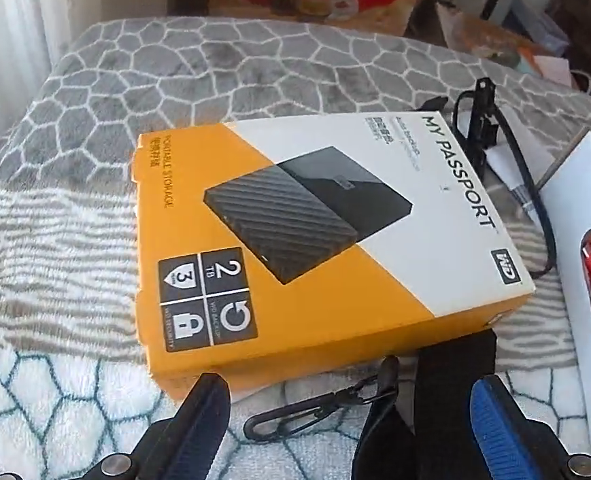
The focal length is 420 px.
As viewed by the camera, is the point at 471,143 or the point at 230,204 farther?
the point at 471,143

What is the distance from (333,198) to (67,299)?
4.86 inches

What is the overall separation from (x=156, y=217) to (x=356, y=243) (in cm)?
7.0

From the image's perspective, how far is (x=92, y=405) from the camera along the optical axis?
144mm

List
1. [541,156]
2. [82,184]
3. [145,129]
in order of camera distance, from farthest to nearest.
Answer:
1. [541,156]
2. [145,129]
3. [82,184]

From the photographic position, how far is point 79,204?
195 mm

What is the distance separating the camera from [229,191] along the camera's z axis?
0.150m

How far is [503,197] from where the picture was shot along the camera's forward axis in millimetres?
232

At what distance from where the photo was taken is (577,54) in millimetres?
726

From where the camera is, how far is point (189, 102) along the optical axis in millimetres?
243

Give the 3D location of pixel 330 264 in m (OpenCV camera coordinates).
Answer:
(0.011, 0.008, 0.138)

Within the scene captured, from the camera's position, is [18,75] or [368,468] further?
[18,75]

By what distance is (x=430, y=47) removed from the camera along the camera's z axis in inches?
12.53

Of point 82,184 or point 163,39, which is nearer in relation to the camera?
point 82,184

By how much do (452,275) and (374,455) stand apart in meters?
0.070

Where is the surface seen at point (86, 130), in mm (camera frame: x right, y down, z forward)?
(-126, -66, 223)

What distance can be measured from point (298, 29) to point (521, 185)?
20.4 centimetres

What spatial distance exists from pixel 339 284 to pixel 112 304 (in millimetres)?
101

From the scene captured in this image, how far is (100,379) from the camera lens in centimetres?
15.0

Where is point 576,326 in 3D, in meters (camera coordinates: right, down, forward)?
(0.146, 0.043, 0.182)

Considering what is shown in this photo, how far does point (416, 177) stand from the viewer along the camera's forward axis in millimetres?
163

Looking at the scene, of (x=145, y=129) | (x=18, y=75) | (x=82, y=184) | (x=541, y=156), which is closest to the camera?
(x=82, y=184)

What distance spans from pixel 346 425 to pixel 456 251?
0.079 meters
